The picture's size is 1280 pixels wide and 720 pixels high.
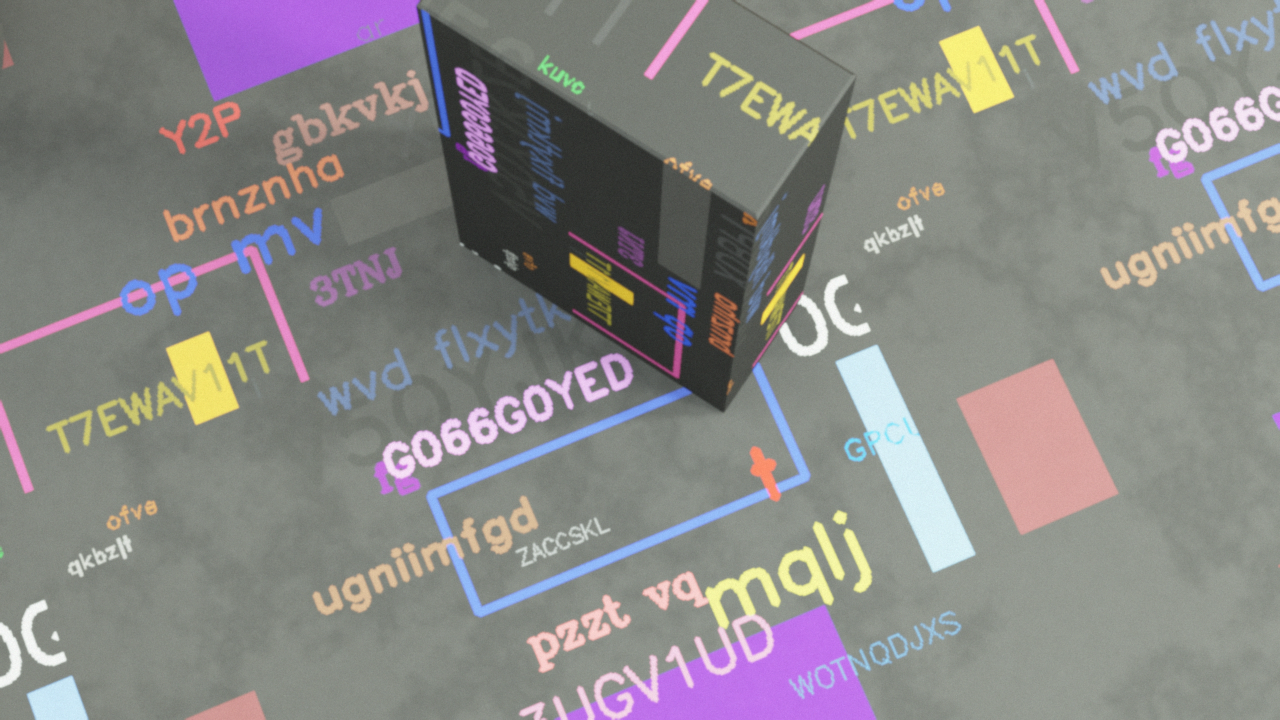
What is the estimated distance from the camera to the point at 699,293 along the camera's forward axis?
0.609 m

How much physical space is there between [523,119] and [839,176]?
16.7cm

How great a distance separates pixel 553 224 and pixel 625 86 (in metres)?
0.096

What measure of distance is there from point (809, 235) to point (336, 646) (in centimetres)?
17.3

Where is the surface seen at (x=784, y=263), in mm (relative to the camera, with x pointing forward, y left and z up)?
(622, -36, 24)

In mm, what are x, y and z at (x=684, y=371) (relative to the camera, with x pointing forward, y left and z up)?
(682, -12, -3)

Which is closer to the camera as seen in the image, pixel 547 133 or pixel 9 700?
pixel 547 133

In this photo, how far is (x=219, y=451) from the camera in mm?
692

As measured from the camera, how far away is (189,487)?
68.9 centimetres

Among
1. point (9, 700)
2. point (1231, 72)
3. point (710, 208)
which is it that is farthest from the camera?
point (1231, 72)

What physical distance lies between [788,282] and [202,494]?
0.175 m

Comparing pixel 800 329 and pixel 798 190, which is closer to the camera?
pixel 798 190

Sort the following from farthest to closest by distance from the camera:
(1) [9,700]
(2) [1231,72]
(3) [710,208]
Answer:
(2) [1231,72], (1) [9,700], (3) [710,208]

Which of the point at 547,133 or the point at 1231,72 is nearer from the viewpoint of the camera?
the point at 547,133

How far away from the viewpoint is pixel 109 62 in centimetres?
72.3

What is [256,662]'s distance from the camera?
0.676 m

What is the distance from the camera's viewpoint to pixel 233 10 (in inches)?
28.67

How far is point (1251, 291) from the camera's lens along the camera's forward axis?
2.322ft

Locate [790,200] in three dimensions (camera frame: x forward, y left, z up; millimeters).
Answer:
(565, -34, 36)

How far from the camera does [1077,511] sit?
0.690m

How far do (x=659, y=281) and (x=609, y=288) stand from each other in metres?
0.036

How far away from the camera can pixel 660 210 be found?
57.0cm

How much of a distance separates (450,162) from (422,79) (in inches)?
3.50
